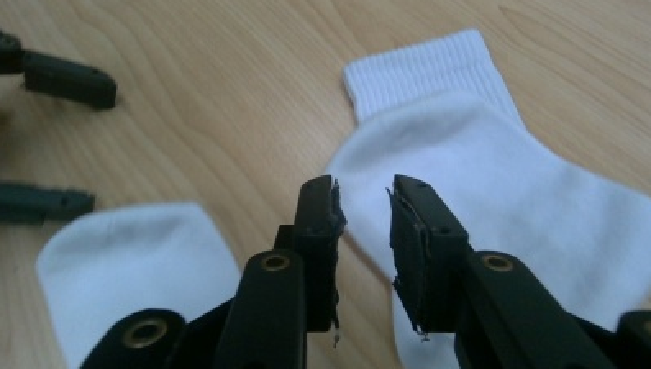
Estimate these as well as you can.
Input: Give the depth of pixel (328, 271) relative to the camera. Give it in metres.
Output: Around 0.077 m.
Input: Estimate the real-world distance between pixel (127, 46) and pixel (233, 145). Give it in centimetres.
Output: Around 11.1 cm.
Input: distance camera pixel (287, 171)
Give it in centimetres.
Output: Around 17.1 cm.
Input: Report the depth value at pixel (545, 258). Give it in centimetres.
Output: Around 12.9 cm.
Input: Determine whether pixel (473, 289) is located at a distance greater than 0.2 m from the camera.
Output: No.
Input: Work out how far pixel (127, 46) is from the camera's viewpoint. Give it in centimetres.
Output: Around 22.5 cm.
